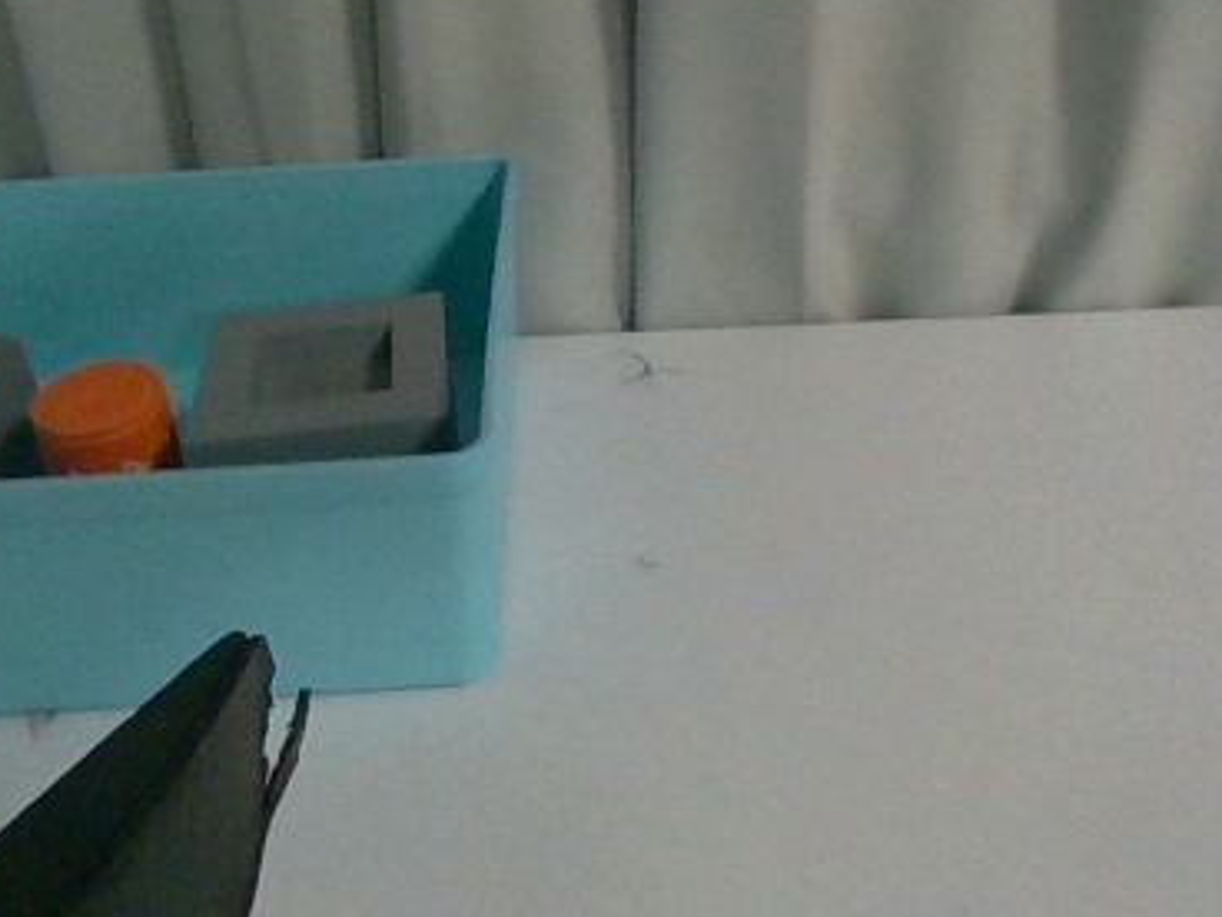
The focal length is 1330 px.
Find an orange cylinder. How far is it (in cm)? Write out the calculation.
Location: (101, 416)
Opposite edges: (35, 427), (170, 410)
Apparent size = √((170 - 35)² + (427 - 410)²) = 136 px
True size ≈ 4.5 cm
Depth = focal length × true size / apparent size = 1330 × 4.5 / 136 = 44.0 cm
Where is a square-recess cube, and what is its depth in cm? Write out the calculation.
Location: (317, 380)
Opposite edges: (202, 390), (447, 371)
Apparent size = √((447 - 202)² + (390 - 371)²) = 246 px
True size ≈ 8.7 cm
Depth = focal length × true size / apparent size = 1330 × 8.7 / 246 = 47.0 cm
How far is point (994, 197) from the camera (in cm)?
63.5
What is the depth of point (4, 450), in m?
0.494
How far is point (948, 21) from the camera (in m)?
0.584
